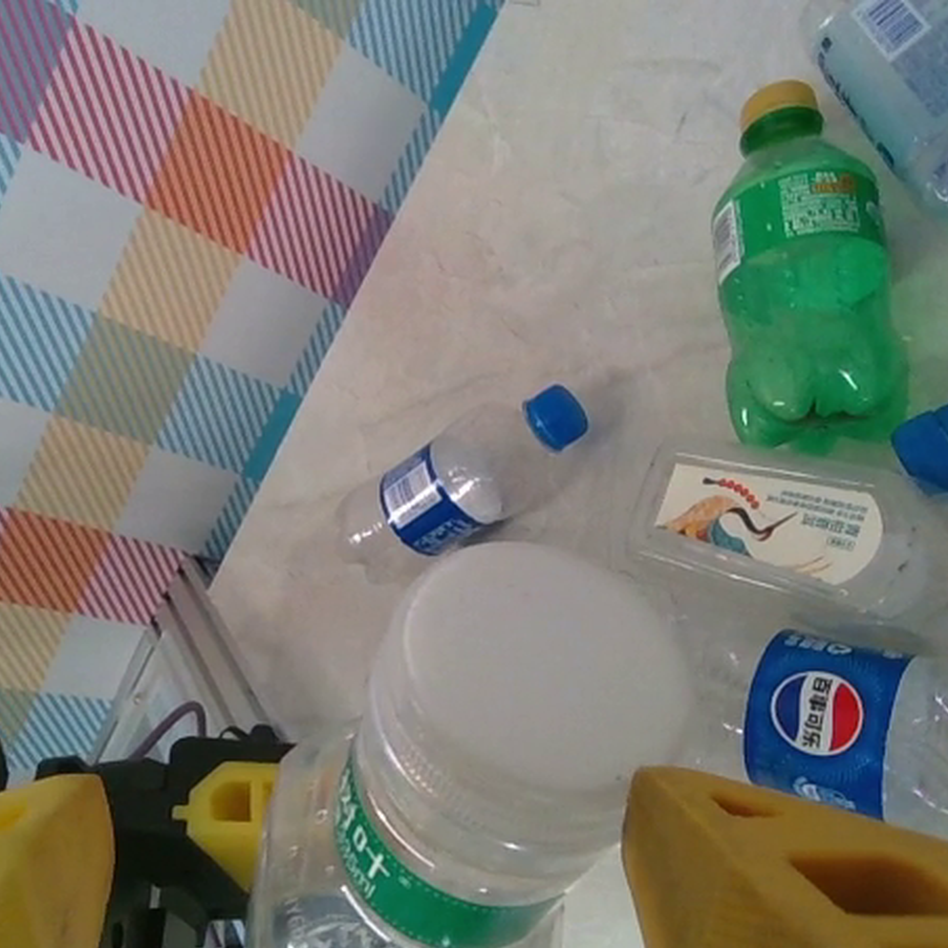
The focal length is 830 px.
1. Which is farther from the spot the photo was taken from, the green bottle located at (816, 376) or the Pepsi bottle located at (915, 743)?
green bottle
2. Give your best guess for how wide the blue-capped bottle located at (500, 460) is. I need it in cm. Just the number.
5.6
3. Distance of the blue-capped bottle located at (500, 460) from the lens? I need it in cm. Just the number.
43.4
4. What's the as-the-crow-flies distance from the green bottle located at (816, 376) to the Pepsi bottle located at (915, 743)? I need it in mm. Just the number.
127
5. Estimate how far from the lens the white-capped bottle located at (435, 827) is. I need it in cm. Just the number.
9.6
